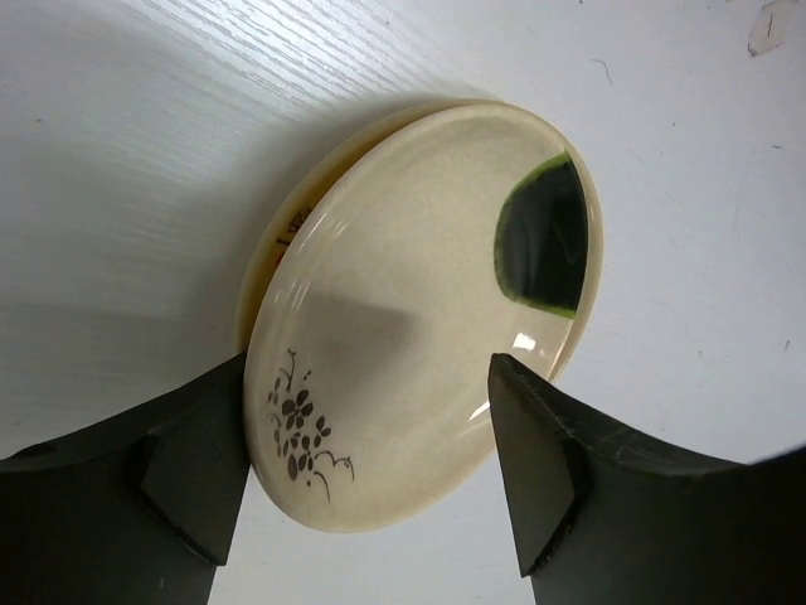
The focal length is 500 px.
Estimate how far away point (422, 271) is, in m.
0.172
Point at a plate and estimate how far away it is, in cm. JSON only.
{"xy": [448, 252], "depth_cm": 17.4}
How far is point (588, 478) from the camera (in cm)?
7.3
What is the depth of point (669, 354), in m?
0.305
